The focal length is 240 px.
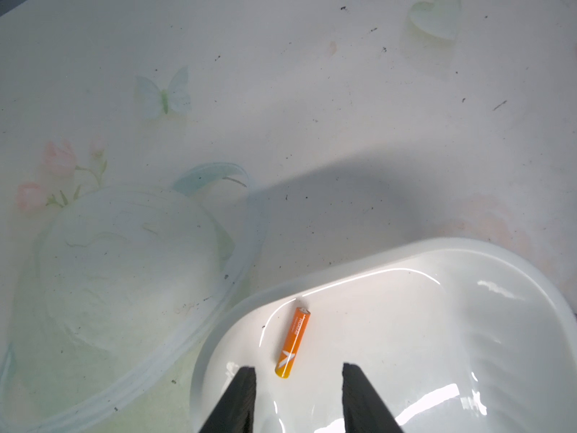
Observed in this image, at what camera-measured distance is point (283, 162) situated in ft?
0.549

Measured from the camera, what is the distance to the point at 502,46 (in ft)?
0.495

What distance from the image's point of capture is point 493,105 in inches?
5.90

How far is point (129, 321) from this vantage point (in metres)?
0.181

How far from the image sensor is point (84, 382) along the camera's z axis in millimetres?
185

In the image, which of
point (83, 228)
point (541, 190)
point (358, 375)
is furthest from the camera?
point (83, 228)

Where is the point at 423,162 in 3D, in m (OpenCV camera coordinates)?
(0.088, -0.032, 0.154)

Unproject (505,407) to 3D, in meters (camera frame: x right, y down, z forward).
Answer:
(0.135, 0.111, 0.140)

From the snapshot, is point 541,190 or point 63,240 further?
point 63,240

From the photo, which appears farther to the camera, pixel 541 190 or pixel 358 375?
pixel 541 190

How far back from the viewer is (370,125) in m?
0.160

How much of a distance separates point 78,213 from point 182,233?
3.31 inches

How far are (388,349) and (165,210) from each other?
17.7 cm

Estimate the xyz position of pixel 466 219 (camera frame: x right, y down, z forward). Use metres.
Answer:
(0.113, 0.002, 0.149)

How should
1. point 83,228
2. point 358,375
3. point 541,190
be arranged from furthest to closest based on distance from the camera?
1. point 83,228
2. point 541,190
3. point 358,375

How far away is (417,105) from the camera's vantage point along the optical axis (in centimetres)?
15.7

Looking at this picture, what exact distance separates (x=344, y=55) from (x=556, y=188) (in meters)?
0.155

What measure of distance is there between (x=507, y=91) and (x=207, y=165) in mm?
201

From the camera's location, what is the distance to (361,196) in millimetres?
158

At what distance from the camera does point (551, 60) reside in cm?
14.7

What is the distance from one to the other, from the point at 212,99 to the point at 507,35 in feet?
0.644

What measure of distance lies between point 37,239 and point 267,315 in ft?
0.613

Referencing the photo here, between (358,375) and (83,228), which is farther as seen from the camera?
(83,228)
